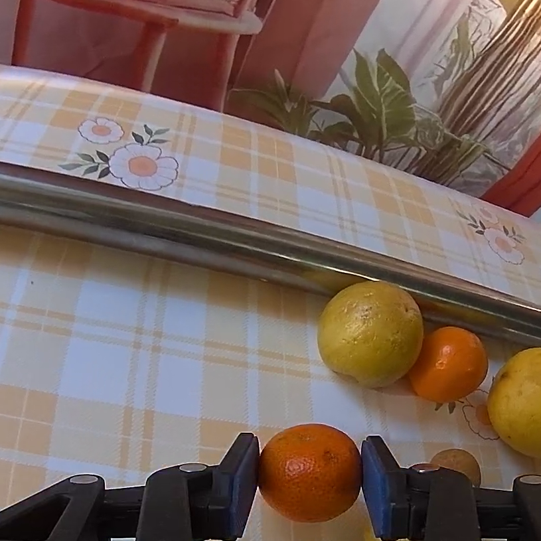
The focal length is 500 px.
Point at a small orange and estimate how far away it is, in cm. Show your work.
Pixel: (449, 362)
Edges: (434, 401), (468, 330)
Size in the image = sqrt((468 - 434)**2 + (401 - 330)**2) = 79 px
True size ~ 4.1 cm
Distance = focal length * true size / size in the image = 500 * 4.1 / 79 = 25.9 cm
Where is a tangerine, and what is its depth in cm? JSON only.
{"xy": [310, 471], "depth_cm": 12.7}
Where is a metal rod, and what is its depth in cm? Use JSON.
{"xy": [182, 225], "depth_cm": 23.0}
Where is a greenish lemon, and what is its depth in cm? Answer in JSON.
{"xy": [370, 334], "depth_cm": 22.7}
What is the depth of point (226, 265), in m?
0.246
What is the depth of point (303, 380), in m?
0.240
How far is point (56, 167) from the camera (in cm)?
25.0
